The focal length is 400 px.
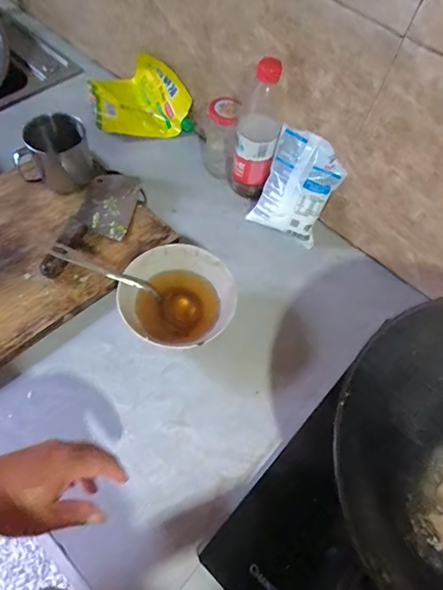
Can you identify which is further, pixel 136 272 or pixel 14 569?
pixel 136 272

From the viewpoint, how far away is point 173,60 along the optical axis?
26.75 inches

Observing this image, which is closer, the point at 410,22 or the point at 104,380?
the point at 410,22

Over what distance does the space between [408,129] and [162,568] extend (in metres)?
0.58

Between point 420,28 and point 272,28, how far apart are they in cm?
18.6

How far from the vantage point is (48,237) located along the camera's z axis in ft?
2.02

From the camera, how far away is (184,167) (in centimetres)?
78.4

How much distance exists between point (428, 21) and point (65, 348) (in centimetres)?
56.6

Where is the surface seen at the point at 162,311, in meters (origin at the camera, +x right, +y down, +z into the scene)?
(-0.077, 0.022, 0.530)

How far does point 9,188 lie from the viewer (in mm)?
643

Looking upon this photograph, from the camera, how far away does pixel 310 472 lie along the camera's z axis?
18.64 inches

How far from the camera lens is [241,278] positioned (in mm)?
636

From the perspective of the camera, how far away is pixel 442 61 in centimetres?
42.8

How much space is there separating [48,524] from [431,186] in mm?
559

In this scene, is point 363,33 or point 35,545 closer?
point 35,545

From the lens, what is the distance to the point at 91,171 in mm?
657

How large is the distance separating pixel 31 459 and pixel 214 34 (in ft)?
1.94

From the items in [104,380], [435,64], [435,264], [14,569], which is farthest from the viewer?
[435,264]

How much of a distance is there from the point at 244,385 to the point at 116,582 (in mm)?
255

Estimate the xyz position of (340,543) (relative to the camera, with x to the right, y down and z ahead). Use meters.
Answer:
(0.128, 0.268, 0.435)

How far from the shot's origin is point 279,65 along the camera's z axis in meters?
0.53

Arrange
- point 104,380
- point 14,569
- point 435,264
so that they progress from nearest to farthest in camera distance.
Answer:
1. point 14,569
2. point 104,380
3. point 435,264

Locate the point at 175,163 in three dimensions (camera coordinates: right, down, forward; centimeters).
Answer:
(-9.0, -25.7, 79.0)
